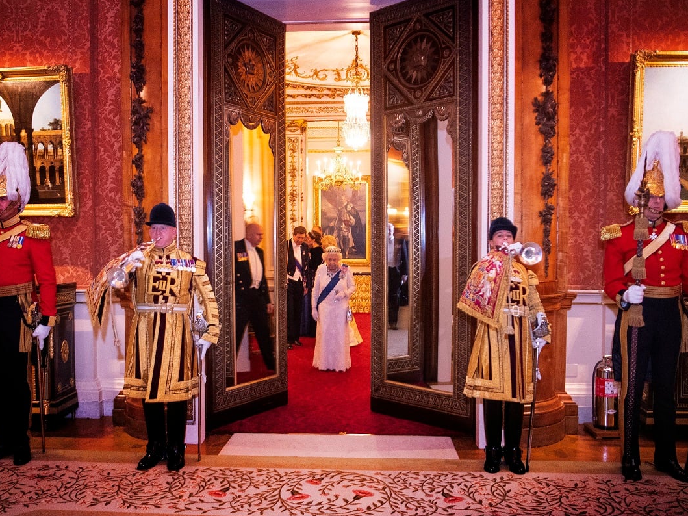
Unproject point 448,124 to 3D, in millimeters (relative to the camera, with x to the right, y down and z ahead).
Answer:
(924, -1181, 4729)

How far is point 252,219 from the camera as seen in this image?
17.1 feet

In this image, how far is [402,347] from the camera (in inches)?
201

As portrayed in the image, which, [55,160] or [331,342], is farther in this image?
[331,342]

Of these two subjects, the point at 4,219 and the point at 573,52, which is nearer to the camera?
the point at 4,219

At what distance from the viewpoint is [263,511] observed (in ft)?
10.6

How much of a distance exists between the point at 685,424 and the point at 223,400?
3.92 meters

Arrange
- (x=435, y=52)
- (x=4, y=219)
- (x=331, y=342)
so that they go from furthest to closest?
(x=331, y=342) > (x=435, y=52) > (x=4, y=219)

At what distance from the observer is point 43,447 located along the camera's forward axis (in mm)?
4078

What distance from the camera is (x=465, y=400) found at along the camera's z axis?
4604mm

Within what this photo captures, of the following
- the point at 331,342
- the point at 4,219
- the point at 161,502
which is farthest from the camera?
the point at 331,342

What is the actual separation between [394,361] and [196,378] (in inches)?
79.6

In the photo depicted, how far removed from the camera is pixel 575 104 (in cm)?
485

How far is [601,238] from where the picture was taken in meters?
3.89

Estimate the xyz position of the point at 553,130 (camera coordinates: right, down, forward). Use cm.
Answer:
(168, -103, 433)

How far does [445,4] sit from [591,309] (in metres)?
3.01

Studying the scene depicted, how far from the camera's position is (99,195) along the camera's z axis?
4999 millimetres

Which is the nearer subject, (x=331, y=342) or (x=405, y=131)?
(x=405, y=131)

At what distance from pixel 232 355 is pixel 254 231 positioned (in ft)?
3.99

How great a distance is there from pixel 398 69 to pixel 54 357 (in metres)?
4.09

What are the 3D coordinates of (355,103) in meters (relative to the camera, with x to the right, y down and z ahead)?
(0.18, -2.55, 8.80)

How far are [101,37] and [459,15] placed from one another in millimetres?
3300

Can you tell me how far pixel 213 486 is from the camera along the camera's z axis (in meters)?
3.56
